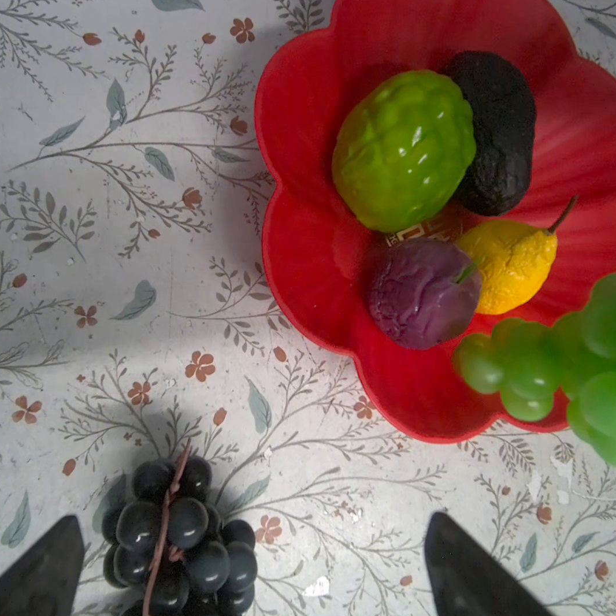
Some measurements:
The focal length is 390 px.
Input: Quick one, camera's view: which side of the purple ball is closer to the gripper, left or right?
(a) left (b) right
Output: a
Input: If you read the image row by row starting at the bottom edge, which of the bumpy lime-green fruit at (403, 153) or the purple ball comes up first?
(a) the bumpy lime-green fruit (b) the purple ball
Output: b
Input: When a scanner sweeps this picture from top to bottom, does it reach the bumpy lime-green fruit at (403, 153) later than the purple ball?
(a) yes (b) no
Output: b
